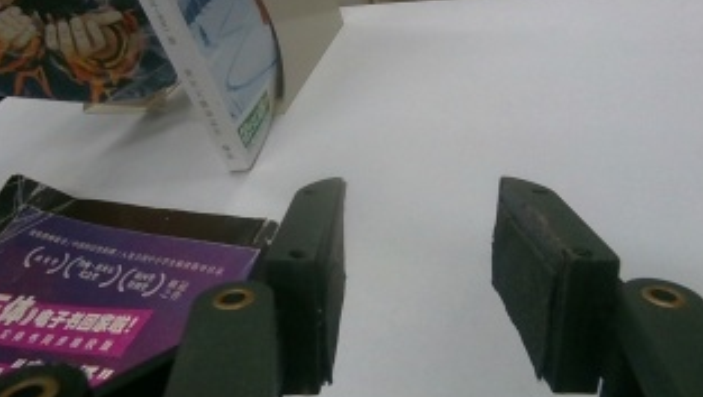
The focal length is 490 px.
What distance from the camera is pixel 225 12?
0.924ft

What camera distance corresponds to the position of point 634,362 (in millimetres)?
61

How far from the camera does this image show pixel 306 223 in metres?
0.086

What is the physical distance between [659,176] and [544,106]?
0.076m

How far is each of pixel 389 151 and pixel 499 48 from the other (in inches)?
4.71

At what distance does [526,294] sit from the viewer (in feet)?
0.272

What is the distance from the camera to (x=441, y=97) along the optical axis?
1.005 feet

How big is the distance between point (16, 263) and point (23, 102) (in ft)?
1.015

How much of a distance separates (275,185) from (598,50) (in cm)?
21.6

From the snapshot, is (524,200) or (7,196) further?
(7,196)

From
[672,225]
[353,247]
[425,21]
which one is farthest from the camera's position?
[425,21]

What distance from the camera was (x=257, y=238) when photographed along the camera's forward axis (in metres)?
0.249

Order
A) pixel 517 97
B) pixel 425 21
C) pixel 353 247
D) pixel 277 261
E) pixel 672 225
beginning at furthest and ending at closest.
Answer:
pixel 425 21 > pixel 517 97 > pixel 353 247 > pixel 672 225 > pixel 277 261

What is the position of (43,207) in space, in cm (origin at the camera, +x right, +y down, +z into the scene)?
(-19.5, 0.5, 31.9)

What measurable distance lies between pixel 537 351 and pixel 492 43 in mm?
296

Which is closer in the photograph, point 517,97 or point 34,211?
point 517,97

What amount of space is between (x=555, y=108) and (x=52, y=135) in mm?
413

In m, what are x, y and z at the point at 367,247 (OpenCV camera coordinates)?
(0.008, 0.024, 0.236)

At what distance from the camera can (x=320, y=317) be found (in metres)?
0.076

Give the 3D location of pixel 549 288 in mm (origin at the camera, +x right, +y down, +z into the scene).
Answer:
(30, 14, 73)

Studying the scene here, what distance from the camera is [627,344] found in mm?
64

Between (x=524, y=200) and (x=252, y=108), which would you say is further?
(x=252, y=108)

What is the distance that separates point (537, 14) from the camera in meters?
0.346
